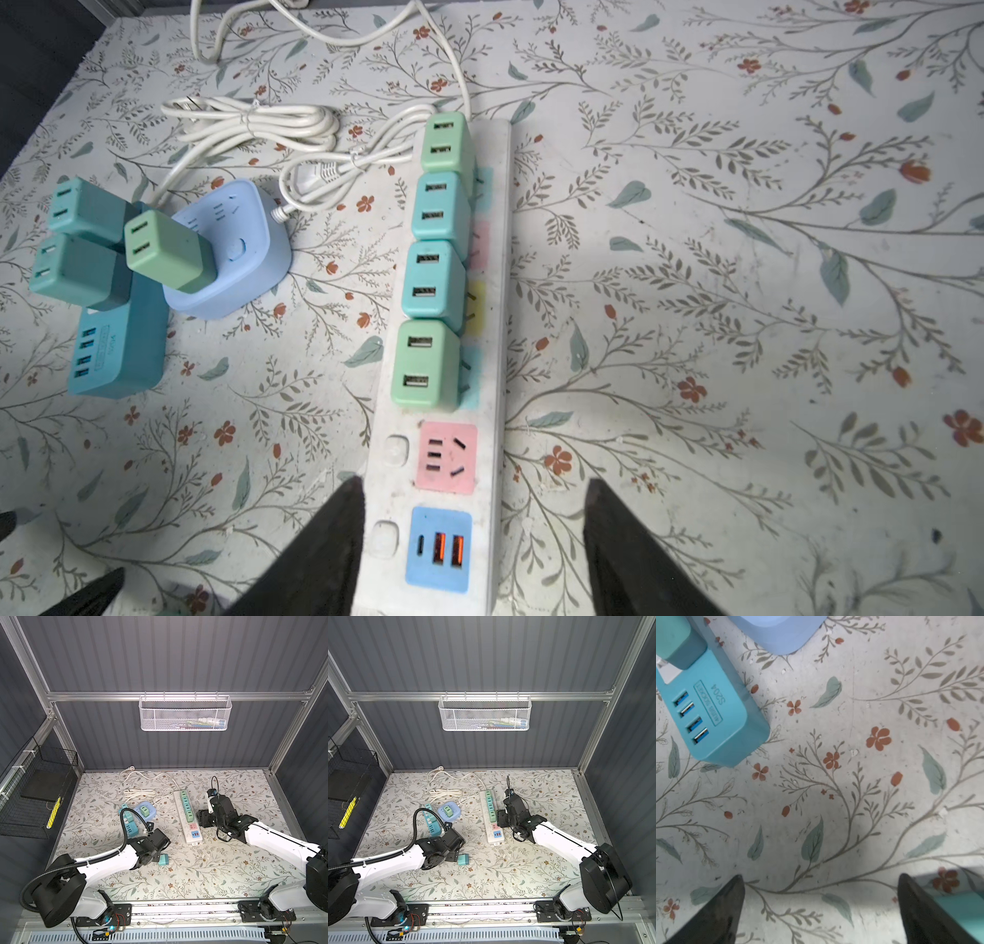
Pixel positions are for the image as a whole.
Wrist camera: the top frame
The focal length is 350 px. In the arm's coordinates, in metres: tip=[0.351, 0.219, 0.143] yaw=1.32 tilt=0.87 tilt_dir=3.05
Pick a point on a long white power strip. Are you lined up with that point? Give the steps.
Long white power strip: pixel (495, 298)
Spot straight below the gripper: (510, 471)
Offset right in the image: about -0.003 m
Offset up in the image: about 0.096 m
Image right, in the arm's axes = (cos(yaw), sin(yaw)) = (cos(1.32), sin(1.32)) = (0.248, 0.969)
Image up, in the arm's axes = (-sin(yaw), cos(yaw)) = (-0.969, 0.248)
Move = offset right * image right + offset up * image up = -0.003 * (0.248, 0.969) + 0.096 * (-0.969, 0.248) = (-0.094, 0.021) m
New position = tip + move = (0.351, 0.219) + (-0.094, 0.021) = (0.257, 0.240) m
Distance to move = sqrt((-0.094)^2 + 0.021^2) = 0.096 m
Lined up (within 0.02 m)? 0.096 >= 0.02, so no
